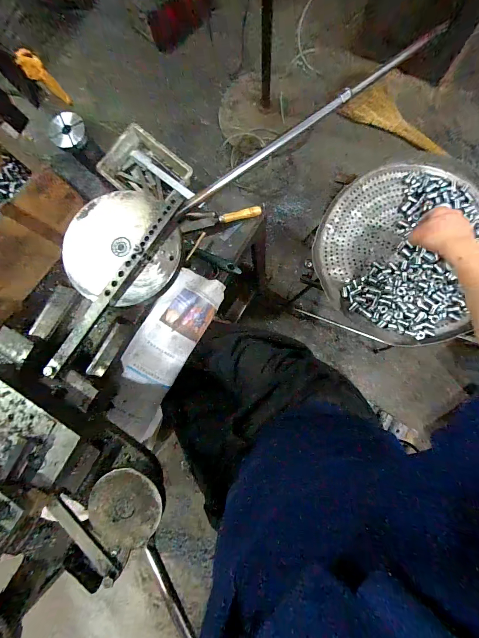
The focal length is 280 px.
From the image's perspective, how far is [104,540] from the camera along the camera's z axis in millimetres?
375

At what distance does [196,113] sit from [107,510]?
5.398 ft

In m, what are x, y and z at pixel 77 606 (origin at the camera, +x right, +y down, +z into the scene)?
(-0.675, 1.200, 1.177)

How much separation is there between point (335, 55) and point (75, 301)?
5.838ft

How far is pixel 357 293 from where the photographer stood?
1.891 ft

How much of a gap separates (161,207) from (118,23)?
1282 mm

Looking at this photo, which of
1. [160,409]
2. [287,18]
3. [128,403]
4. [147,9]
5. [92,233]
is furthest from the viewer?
[287,18]

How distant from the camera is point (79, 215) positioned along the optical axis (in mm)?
456

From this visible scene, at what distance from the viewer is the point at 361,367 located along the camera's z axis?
1.23 metres

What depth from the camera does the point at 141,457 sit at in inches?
16.24

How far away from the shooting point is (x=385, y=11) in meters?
1.27

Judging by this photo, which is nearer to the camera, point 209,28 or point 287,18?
point 209,28

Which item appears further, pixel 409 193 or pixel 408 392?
pixel 408 392

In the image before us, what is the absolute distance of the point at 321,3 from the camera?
50.88 inches

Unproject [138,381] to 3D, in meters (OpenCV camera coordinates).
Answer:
(-0.192, 0.118, 0.536)

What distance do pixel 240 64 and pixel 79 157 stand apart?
111.4 centimetres

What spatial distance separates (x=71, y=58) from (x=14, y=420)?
141.9cm

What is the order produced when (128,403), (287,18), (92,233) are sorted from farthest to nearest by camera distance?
(287,18), (128,403), (92,233)

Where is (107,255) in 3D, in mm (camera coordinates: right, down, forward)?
(-209, -101, 448)

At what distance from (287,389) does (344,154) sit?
1.36 m

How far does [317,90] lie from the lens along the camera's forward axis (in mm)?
1528

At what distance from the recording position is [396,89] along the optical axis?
1436 mm

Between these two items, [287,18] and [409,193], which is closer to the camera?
[409,193]
